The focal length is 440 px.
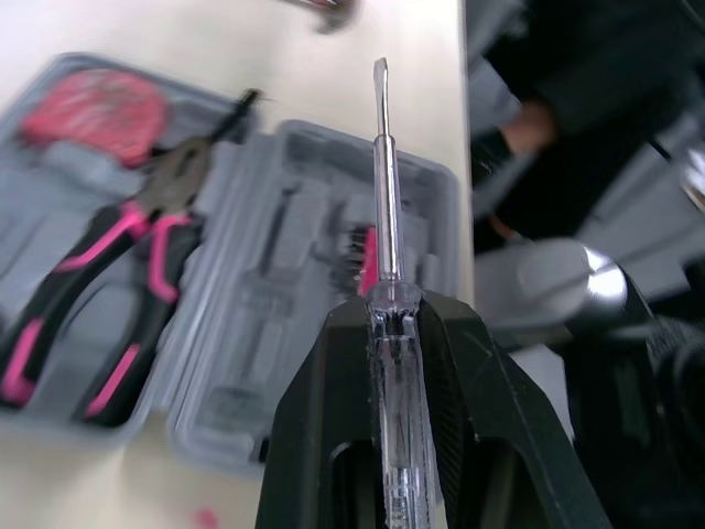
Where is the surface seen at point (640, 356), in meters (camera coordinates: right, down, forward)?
(0.201, 0.063, 0.302)

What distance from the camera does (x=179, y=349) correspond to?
172mm

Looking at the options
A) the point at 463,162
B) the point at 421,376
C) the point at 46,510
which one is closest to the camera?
the point at 421,376

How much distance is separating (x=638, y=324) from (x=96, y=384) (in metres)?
0.353

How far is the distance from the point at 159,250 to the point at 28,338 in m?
0.059

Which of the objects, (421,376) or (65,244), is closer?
(421,376)

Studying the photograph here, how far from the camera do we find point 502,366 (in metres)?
0.066

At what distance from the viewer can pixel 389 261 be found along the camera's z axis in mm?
99

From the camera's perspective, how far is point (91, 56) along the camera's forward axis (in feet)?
0.780

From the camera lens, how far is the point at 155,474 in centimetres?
16.2

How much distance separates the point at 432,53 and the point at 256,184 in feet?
0.716

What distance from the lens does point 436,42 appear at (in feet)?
1.196

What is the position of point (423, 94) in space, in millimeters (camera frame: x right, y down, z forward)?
(51, -130, 324)

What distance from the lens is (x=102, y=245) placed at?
0.185 metres

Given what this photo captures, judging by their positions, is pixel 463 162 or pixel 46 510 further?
pixel 463 162

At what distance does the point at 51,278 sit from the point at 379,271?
0.489 ft

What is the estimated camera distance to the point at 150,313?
0.178 meters

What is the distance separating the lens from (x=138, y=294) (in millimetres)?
185

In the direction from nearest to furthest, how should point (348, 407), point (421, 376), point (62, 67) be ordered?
point (348, 407), point (421, 376), point (62, 67)

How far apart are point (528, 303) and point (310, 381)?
344 millimetres

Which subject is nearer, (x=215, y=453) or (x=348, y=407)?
(x=348, y=407)

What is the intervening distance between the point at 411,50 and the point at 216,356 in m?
0.292

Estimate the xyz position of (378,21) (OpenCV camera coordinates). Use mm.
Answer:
(18, -205, 358)
